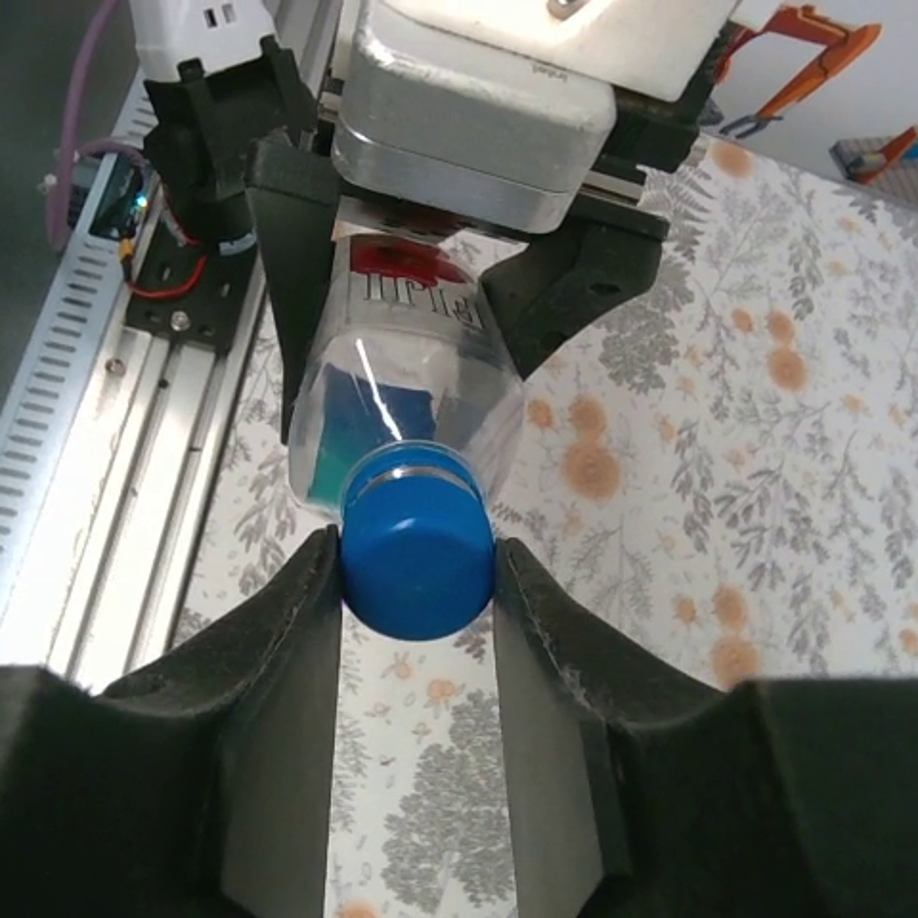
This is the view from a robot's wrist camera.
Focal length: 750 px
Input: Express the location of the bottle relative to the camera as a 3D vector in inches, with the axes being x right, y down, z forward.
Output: (-0.2, -0.3, 6.9)
